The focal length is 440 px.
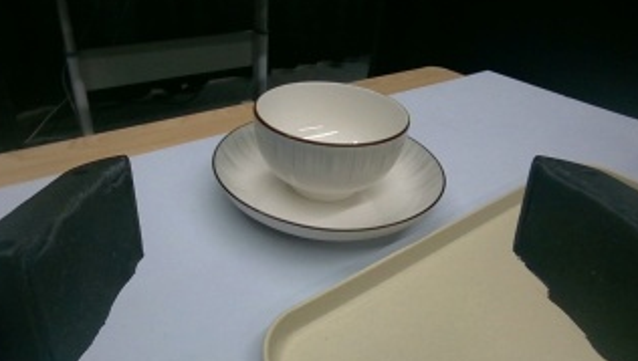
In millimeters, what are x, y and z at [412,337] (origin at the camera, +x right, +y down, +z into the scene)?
(52, 88, 244)

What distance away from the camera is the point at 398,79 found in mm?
689

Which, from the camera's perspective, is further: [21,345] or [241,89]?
[241,89]

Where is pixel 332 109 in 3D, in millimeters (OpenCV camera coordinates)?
(11, -60, 376)

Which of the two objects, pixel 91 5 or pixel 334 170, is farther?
pixel 91 5

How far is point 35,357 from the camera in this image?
0.061 metres

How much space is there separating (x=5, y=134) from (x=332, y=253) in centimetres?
149.5

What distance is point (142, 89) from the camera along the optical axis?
2205 mm

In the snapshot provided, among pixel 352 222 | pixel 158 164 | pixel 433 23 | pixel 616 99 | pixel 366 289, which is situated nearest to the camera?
pixel 366 289

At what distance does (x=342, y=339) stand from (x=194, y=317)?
8.4 centimetres

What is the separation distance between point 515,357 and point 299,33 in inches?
95.77

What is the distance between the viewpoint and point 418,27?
53.39 inches

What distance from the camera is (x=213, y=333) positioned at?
236 millimetres

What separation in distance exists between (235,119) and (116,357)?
347 mm

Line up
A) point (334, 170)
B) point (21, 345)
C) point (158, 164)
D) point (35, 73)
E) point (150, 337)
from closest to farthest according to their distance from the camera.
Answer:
point (21, 345) < point (150, 337) < point (334, 170) < point (158, 164) < point (35, 73)

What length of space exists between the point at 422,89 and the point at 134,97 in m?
1.940

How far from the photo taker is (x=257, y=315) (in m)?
0.249

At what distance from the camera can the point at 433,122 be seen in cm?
51.6

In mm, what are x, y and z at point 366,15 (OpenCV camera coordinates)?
(279, -982, 2650)

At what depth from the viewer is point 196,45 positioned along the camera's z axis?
1.758 metres

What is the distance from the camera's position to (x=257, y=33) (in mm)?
1810

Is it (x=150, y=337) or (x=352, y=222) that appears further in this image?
(x=352, y=222)

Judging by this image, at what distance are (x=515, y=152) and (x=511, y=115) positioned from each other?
0.349 feet
